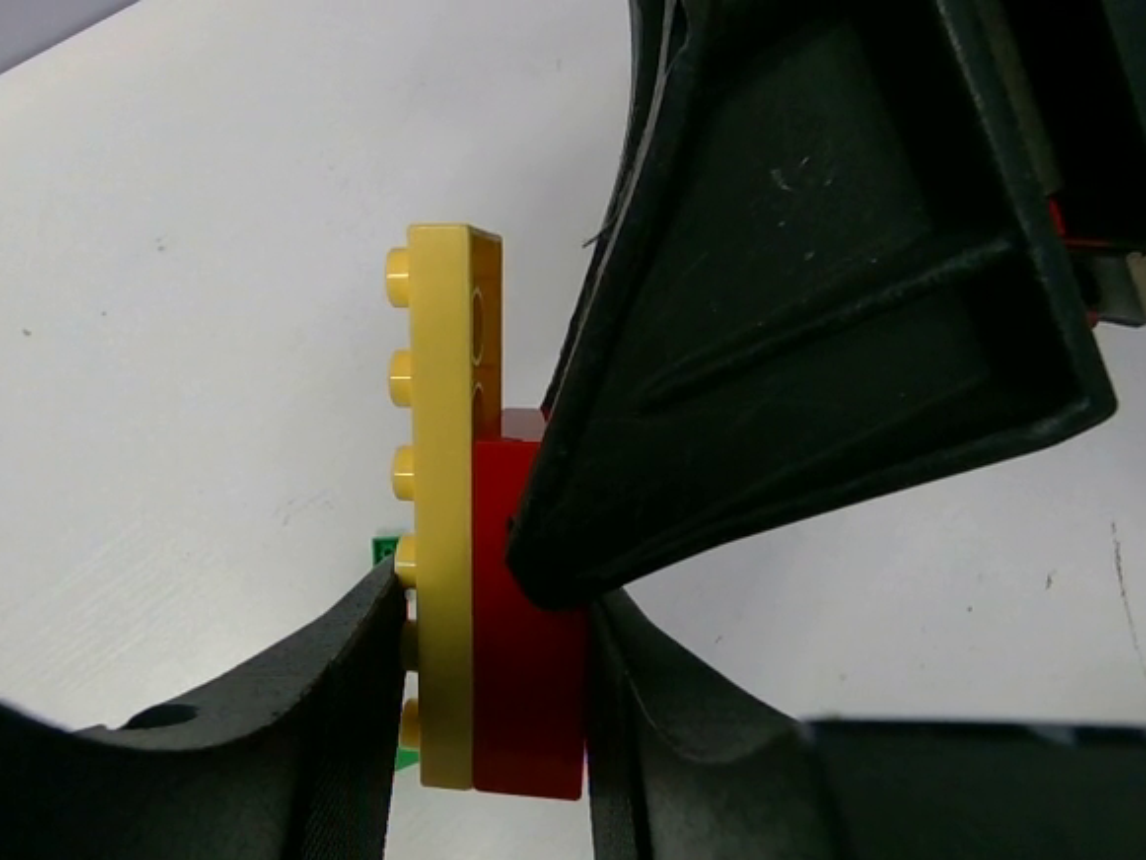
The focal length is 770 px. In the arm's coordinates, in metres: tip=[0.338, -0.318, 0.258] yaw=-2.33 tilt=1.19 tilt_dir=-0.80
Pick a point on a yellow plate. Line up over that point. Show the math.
Yellow plate: pixel (440, 494)
Going straight down, the gripper lands at: (495, 569)
Error right in the image ~ -0.010 m
Error up in the image ~ 0.007 m
Image right, in the arm's axes = (cos(yaw), sin(yaw)) = (cos(-2.33), sin(-2.33)) = (-0.688, -0.725)
Image up, in the arm's axes = (-sin(yaw), cos(yaw)) = (0.725, -0.688)
Move = error right * image right + error up * image up = -0.010 * (-0.688, -0.725) + 0.007 * (0.725, -0.688) = (0.012, 0.002) m
Goal = tip + move = (0.338, -0.318) + (0.012, 0.002) = (0.350, -0.316) m
Distance to move = sqrt(0.012**2 + 0.002**2) = 0.012 m
Lined up already (within 0.02 m)? 0.012 < 0.02, so yes
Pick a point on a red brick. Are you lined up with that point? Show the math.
Red brick: pixel (529, 612)
Going straight down, the gripper lands at: (495, 569)
Error right in the image ~ 0.005 m
Error up in the image ~ -0.011 m
Image right, in the arm's axes = (cos(yaw), sin(yaw)) = (cos(-2.33), sin(-2.33)) = (-0.688, -0.725)
Image up, in the arm's axes = (-sin(yaw), cos(yaw)) = (0.725, -0.688)
Move = error right * image right + error up * image up = 0.005 * (-0.688, -0.725) + (-0.011) * (0.725, -0.688) = (-0.011, 0.004) m
Goal = tip + move = (0.338, -0.318) + (-0.011, 0.004) = (0.327, -0.314) m
Distance to move = sqrt((-0.011)**2 + 0.004**2) = 0.012 m
Lined up (within 0.02 m)? 0.012 < 0.02, so yes
